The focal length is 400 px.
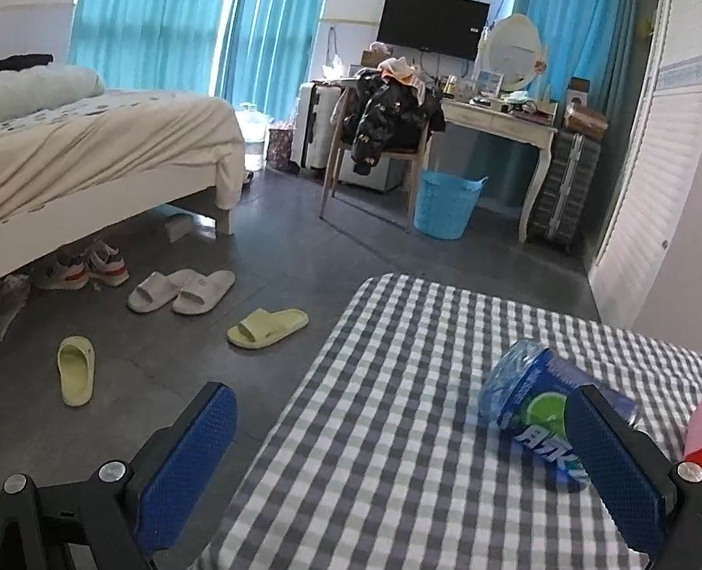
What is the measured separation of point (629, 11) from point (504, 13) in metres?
0.854

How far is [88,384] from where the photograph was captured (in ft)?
2.673

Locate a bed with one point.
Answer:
(57,154)

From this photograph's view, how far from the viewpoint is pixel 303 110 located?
8.254 feet

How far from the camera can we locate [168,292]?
1195mm

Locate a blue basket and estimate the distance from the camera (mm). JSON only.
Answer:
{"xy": [447, 206], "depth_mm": 1919}

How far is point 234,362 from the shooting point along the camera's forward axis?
1.031 metres

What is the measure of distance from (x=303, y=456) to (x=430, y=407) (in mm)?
106

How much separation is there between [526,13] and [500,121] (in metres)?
0.901

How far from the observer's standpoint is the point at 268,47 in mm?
2915

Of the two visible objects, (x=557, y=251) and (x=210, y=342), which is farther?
(x=557, y=251)

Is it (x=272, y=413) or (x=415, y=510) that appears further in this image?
(x=272, y=413)

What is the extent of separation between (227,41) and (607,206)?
326.0cm

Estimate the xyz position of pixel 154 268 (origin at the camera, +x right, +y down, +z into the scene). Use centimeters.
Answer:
(-73.0, -5.5, 135.4)

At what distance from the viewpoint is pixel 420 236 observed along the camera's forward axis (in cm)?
202.4

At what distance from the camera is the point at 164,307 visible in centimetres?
117.4

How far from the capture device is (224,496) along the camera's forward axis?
27.11 inches

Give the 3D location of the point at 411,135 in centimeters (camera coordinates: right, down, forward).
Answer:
(26.9, -68.8, 174.0)

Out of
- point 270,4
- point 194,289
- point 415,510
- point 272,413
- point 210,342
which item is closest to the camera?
point 415,510
